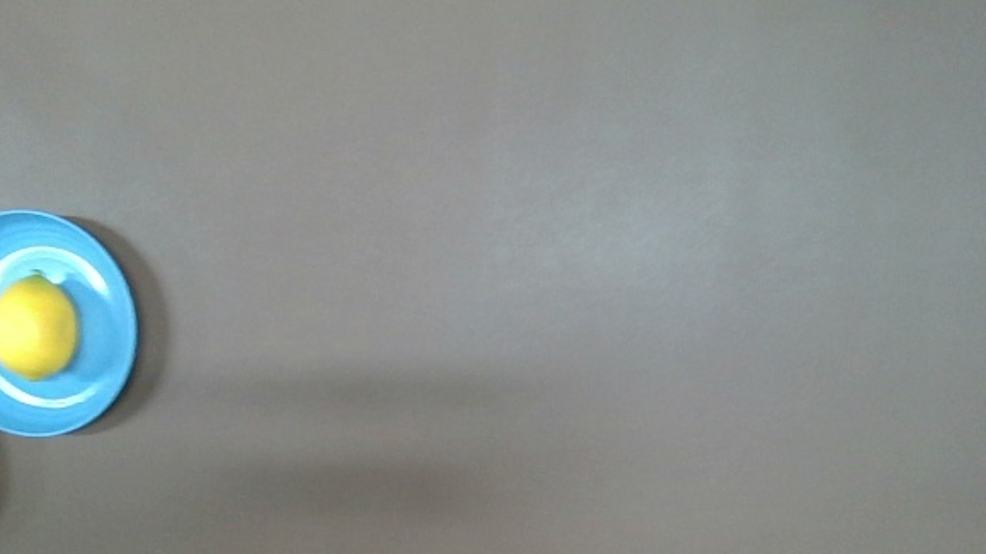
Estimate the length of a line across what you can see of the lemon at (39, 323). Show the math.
Physical size ≈ 7.6 cm
Opposite edges: (0, 363), (67, 295)
Apparent size = sqrt((67 - 0)^2 + (363 - 295)^2) = 95 px
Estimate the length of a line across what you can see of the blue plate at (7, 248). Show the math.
Physical size ≈ 19.6 cm
Opposite edges: (5, 212), (54, 433)
Apparent size = sqrt((54 - 5)^2 + (433 - 212)^2) = 226 px
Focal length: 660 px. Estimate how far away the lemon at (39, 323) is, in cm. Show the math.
Depth = focal length * physical size / apparent size = 660 * 7.6 / 95 = 52.8 cm
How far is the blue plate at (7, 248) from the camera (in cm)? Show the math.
Depth = focal length * physical size / apparent size = 660 * 19.6 / 226 = 57.2 cm
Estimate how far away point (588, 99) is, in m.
0.520
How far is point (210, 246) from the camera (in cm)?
56.9
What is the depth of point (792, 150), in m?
0.507
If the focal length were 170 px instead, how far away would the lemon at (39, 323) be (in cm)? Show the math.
Depth = focal length * physical size / apparent size = 170 * 7.6 / 95 = 13.6 cm
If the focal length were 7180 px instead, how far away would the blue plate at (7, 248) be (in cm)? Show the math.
Depth = focal length * physical size / apparent size = 7180 * 19.6 / 226 = 622.7 cm
